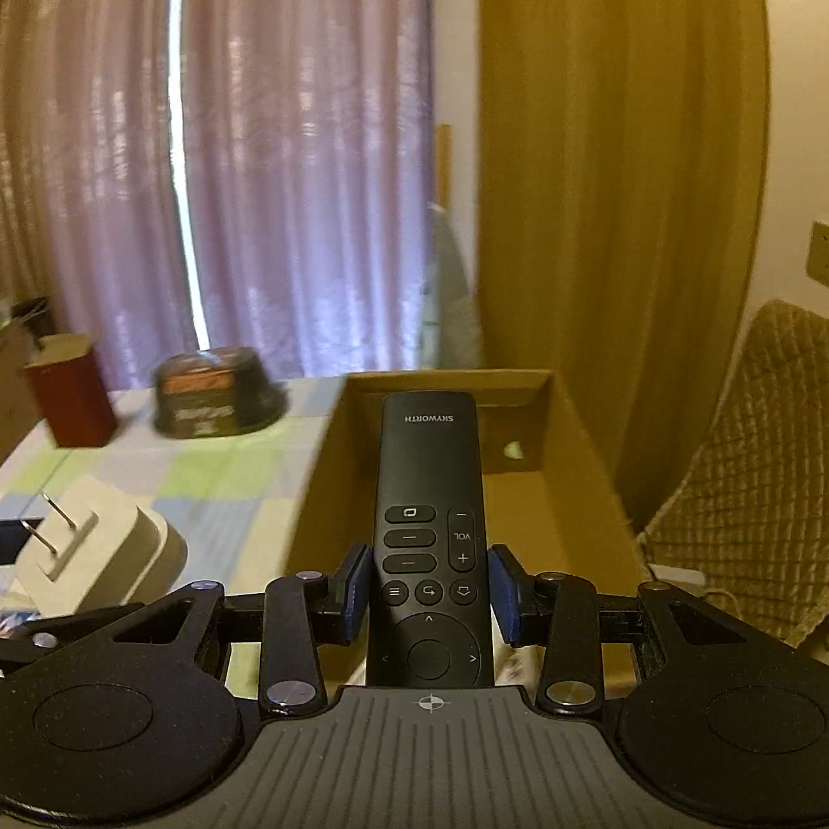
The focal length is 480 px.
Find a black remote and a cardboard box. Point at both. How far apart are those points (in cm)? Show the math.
Black remote: at (430, 631), depth ≈ 12.6 cm
Cardboard box: at (553, 507), depth ≈ 47.5 cm
Gap in the image plane ≈ 12.7 cm
Depth gap = 47.5 - 12.6 = 34.9 cm
Straight-line distance = √(gap in the image plane² + depth gap²) = √(12.7² + 34.9²) = 37.1 cm
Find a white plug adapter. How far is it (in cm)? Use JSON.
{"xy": [100, 551], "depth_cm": 13.0}
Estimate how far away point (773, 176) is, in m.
0.544
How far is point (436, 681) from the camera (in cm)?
11.7
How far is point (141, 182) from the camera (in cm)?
117.1
